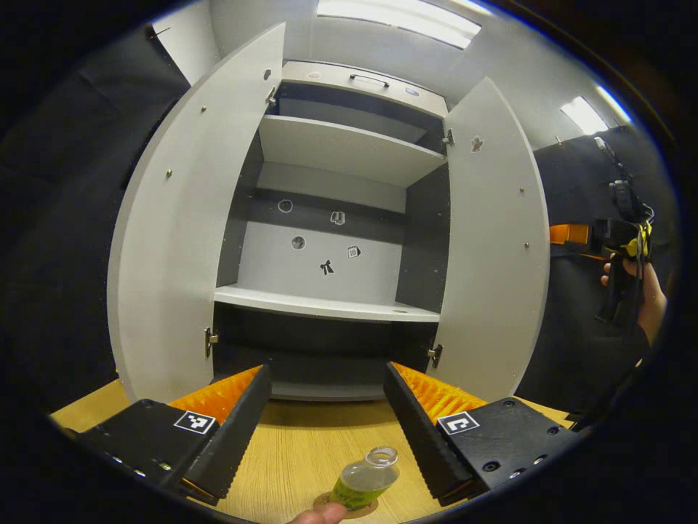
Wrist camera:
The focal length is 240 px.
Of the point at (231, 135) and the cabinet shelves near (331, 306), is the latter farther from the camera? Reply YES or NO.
YES
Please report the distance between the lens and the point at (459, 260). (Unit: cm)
42.6 cm
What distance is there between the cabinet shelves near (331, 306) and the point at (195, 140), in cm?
36.5 cm
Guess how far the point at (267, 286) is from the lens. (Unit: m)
0.621 m
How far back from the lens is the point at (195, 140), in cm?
16.9 cm
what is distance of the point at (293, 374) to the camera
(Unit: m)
0.439 m
